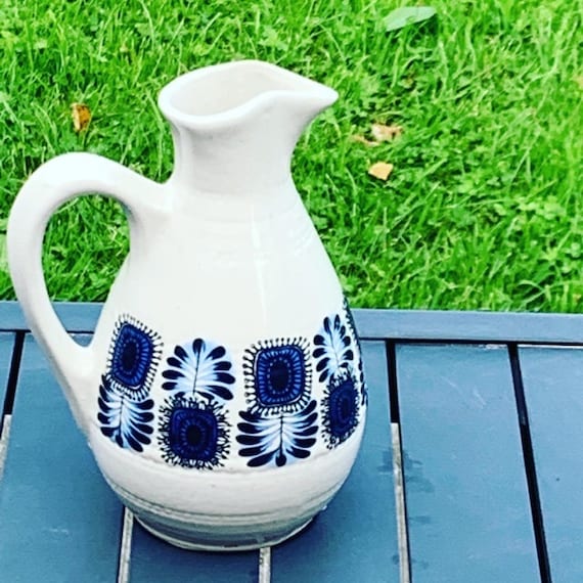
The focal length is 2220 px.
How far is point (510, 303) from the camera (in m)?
1.542
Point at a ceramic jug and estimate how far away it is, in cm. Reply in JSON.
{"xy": [209, 319], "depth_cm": 106.4}
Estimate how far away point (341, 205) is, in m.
1.608
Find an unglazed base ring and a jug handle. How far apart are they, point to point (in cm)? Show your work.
Unglazed base ring: pixel (219, 547), depth ≈ 115.3 cm
Jug handle: pixel (31, 242), depth ≈ 105.8 cm
Difference in the image plane ≈ 17.9 cm
Depth difference = 115.3 - 105.8 = 9.5 cm
Distance = sqrt(difference in the image plane^2 + depth difference^2) = sqrt(17.9^2 + 9.5^2) = 20.3 cm
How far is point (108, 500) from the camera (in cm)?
118.7
